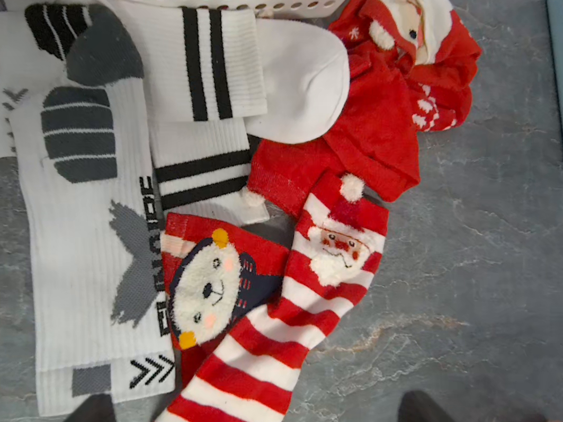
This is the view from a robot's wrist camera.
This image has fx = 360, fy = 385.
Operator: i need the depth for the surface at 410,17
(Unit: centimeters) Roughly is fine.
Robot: Somewhere near 30 cm.
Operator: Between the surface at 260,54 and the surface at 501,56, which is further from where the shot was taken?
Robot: It would be the surface at 501,56.
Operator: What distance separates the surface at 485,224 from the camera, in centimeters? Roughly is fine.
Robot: Roughly 36 cm from the viewpoint.
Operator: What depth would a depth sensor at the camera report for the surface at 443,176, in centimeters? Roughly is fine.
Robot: I'd estimate 34 cm.
